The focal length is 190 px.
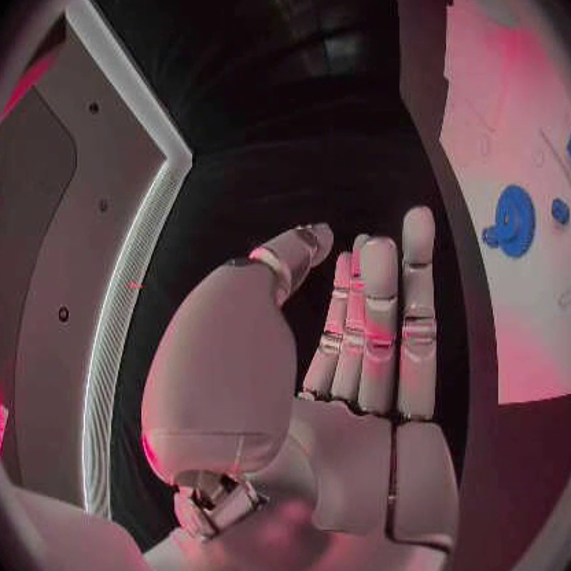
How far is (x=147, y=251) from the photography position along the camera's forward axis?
1.174 metres

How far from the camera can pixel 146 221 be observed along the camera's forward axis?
3.928ft

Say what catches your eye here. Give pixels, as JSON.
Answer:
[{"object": "gear", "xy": [515, 221]}]

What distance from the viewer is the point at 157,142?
4.320ft

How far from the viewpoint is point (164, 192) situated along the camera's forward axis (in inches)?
52.63

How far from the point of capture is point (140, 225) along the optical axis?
45.70 inches

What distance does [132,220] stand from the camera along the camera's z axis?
3.680 ft

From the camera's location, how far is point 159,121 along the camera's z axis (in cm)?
133.8

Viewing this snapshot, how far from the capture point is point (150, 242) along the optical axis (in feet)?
3.940
